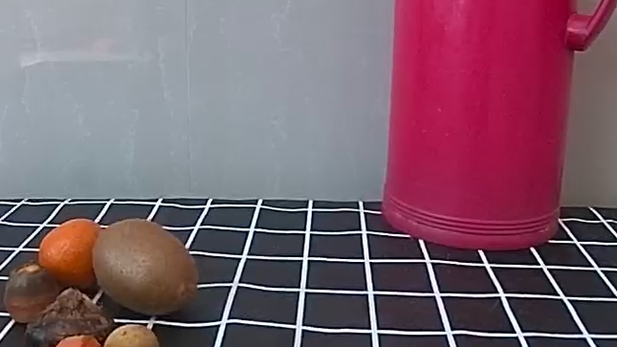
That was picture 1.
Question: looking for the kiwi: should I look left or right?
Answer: left

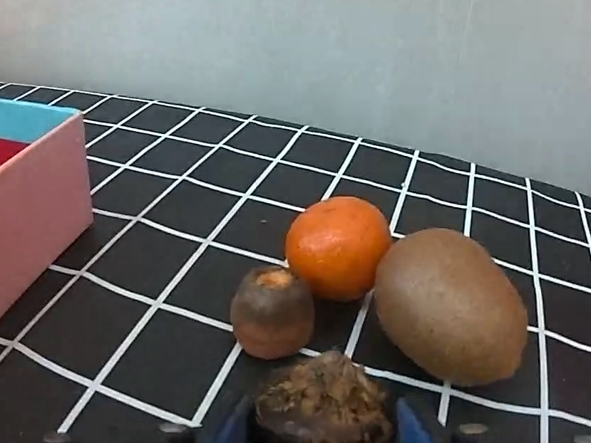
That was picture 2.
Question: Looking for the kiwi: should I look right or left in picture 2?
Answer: right

